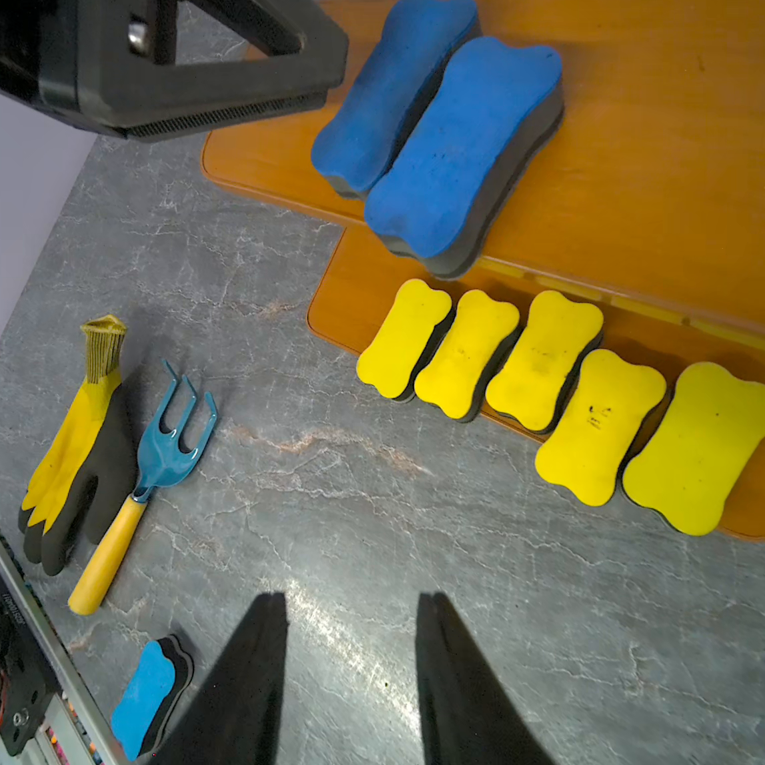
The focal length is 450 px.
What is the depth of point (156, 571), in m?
0.376
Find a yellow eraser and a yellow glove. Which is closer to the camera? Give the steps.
Yellow eraser: at (723, 413), depth ≈ 20.5 cm
Yellow glove: at (87, 471), depth ≈ 39.8 cm
Depths: 20.5 < 39.8
Closer: yellow eraser
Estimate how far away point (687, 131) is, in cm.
13.2
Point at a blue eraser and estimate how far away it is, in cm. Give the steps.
Location: (491, 115)
Edge pixels: (420, 118), (518, 178)
Apparent size = √((518 - 420)² + (178 - 118)²) = 115 px
Physical size ≈ 3.7 cm
Distance from the camera = focal length × physical size / apparent size = 450 × 3.7 / 115 = 14.5 cm
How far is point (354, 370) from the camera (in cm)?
33.1
